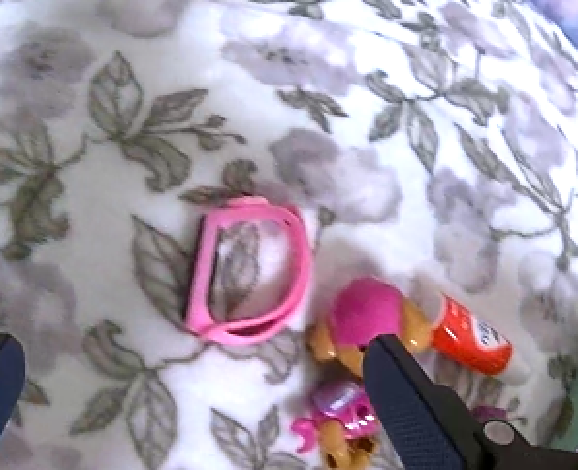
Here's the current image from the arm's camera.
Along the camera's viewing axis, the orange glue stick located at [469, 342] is 19.3cm out.
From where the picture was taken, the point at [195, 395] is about 17.4cm away.
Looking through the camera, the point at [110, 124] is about 19.4cm away.
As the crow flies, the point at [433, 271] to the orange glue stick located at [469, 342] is 4.3cm.
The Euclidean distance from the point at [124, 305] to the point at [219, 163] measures 7.7cm.
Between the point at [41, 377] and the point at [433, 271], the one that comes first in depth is the point at [41, 377].
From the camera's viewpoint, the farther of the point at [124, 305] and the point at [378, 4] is the point at [378, 4].
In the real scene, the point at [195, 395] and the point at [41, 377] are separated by 6.4cm, point to point.
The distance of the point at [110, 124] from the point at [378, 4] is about 19.0cm.
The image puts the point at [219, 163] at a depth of 20.4cm.
